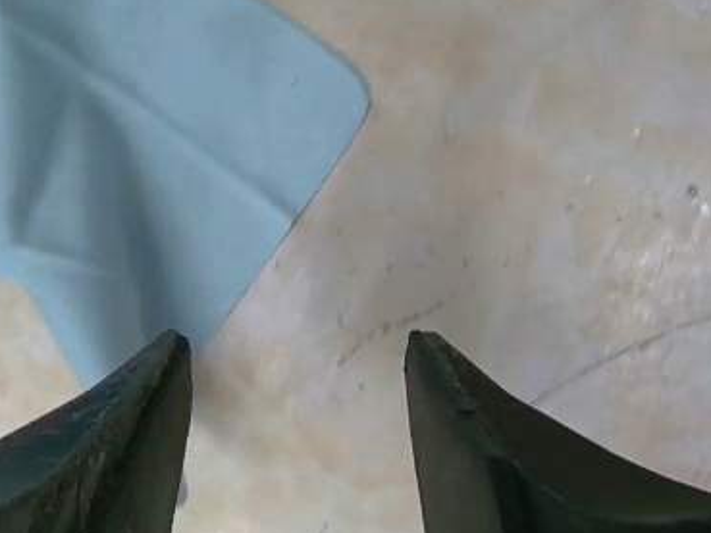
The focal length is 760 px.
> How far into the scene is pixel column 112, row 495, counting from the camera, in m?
0.087
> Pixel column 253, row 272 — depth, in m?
0.199
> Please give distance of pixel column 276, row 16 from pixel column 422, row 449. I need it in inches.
4.3
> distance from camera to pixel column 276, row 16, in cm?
18.2
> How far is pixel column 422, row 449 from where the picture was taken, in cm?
12.9
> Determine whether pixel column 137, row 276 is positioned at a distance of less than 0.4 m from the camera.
Yep
